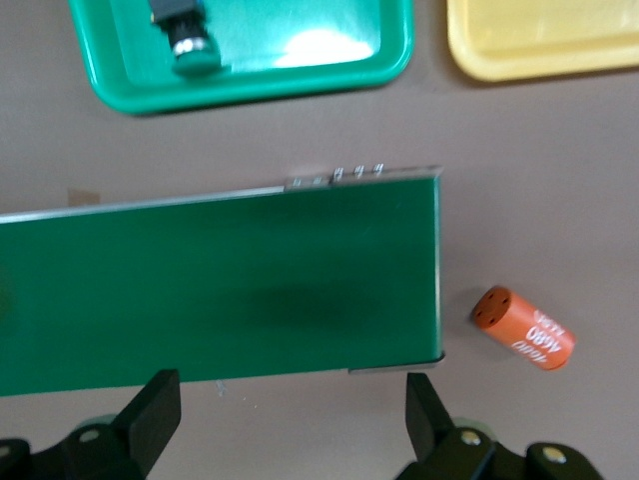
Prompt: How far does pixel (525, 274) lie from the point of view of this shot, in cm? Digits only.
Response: 36.6

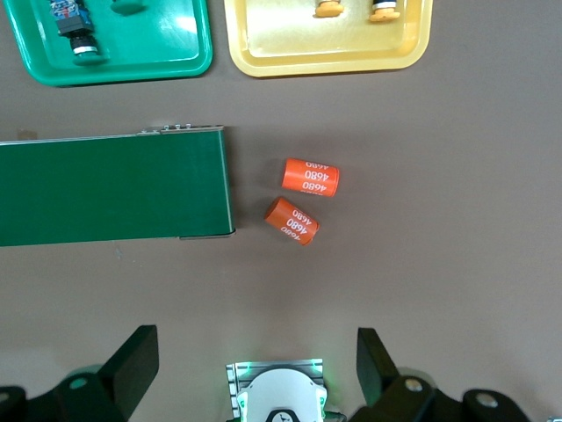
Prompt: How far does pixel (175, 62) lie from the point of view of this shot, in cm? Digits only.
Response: 47.2

